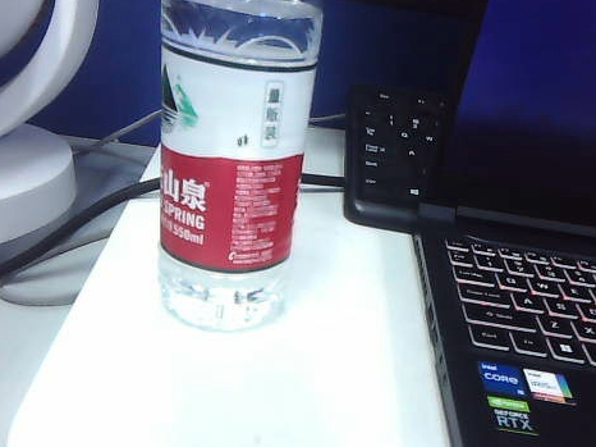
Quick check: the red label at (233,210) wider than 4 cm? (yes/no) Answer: Yes.
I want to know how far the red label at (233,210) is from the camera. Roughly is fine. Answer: Roughly 9 in.
